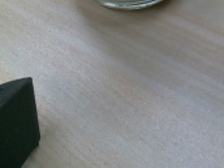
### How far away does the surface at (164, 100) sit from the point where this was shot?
Around 13.9 cm

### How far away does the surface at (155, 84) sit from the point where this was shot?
Around 14.4 cm

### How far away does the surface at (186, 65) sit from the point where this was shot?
Around 14.6 cm

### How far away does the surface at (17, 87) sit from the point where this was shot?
Around 9.0 cm

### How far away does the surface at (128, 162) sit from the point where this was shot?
Around 12.9 cm

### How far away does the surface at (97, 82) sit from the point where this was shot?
Around 14.7 cm

